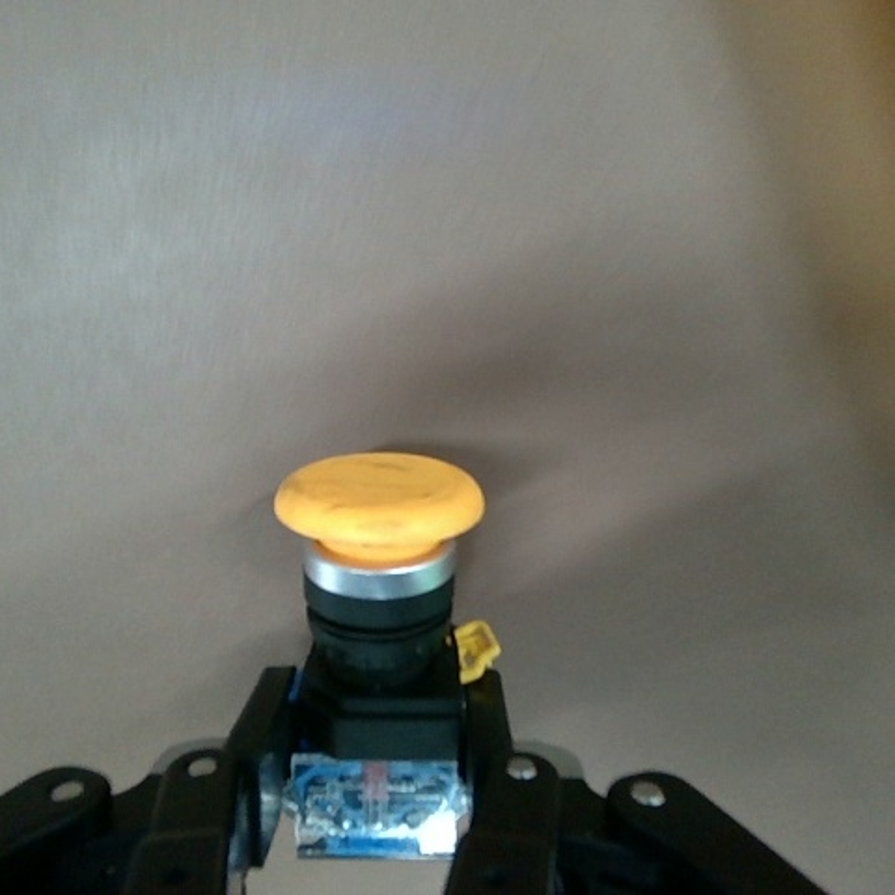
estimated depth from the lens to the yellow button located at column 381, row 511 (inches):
5
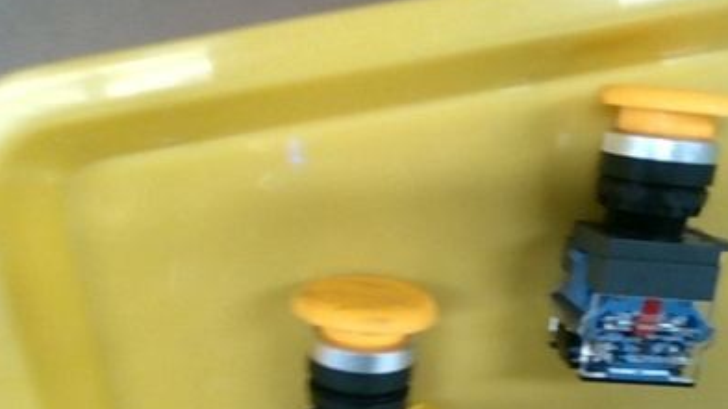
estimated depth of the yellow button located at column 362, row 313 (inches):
7
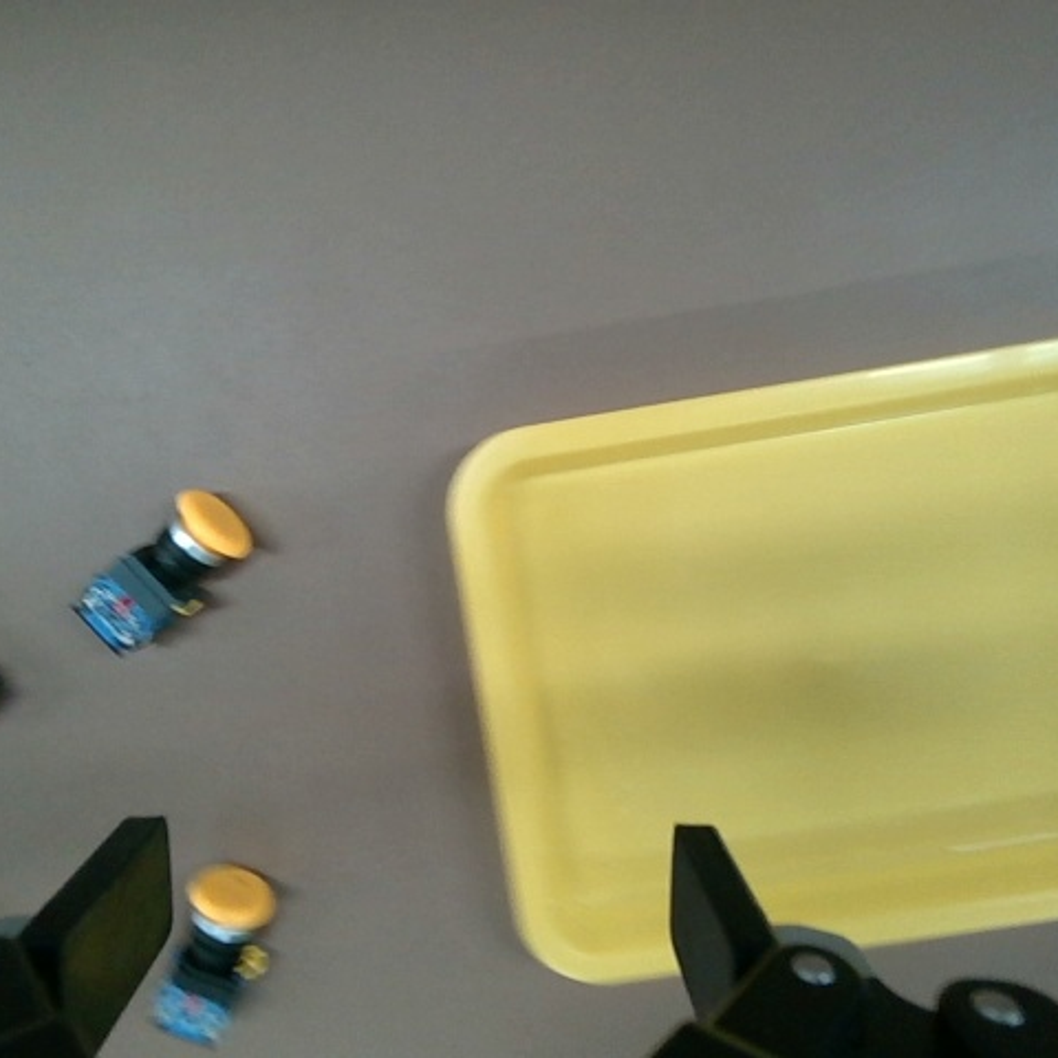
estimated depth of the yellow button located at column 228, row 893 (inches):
16
